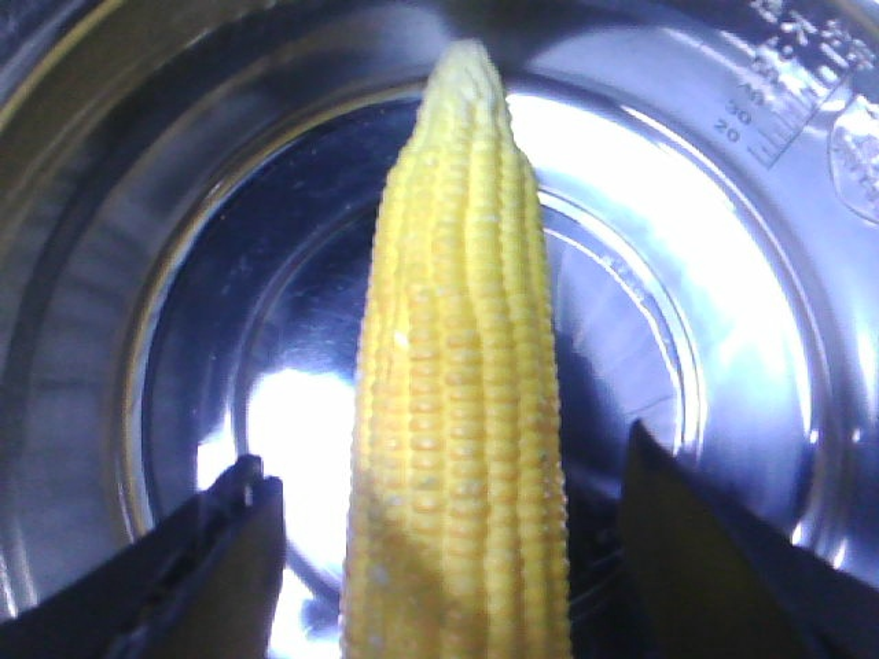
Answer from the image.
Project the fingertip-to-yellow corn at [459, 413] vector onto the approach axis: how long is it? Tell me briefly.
2.8cm.
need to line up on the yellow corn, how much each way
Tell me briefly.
Move 0.2cm to the right and 0.1cm up.
